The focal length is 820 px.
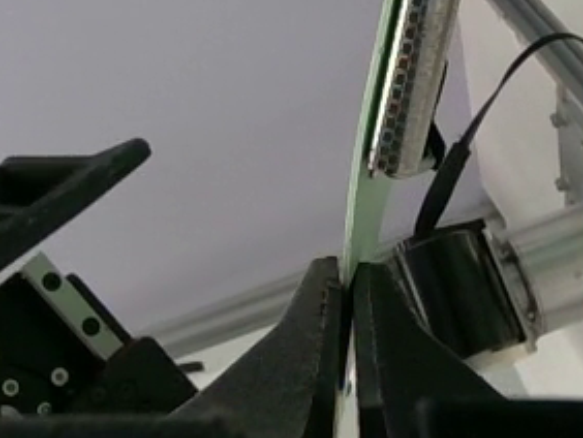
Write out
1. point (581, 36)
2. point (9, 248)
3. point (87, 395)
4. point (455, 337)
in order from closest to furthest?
point (9, 248), point (87, 395), point (455, 337), point (581, 36)

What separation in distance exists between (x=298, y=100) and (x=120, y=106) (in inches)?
5.94

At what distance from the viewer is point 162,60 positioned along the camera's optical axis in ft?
2.163

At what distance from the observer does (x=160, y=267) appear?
2.672ft

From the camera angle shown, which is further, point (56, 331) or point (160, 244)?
point (160, 244)

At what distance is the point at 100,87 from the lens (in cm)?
66.4

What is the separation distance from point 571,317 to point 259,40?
1.133ft

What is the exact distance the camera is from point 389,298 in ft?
0.397

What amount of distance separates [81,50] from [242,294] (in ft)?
1.080

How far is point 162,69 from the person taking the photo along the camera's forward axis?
26.14 inches

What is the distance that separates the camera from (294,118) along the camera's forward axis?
0.725 m

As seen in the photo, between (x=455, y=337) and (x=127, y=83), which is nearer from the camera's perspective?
(x=455, y=337)

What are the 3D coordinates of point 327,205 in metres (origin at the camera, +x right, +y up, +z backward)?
(0.036, 0.014, -0.804)

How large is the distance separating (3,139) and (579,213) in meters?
0.464

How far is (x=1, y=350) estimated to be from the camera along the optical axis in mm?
267

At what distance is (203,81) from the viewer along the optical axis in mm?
680

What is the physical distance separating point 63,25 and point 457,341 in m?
0.386

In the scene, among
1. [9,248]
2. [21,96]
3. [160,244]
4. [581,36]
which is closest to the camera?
[9,248]

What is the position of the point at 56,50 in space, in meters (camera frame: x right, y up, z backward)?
(-0.181, 0.131, -0.634)

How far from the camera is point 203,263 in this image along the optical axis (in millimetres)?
822

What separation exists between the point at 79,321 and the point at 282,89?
45.2 cm

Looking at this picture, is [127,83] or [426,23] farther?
[127,83]

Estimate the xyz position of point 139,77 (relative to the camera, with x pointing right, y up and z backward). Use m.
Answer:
(-0.123, 0.116, -0.665)
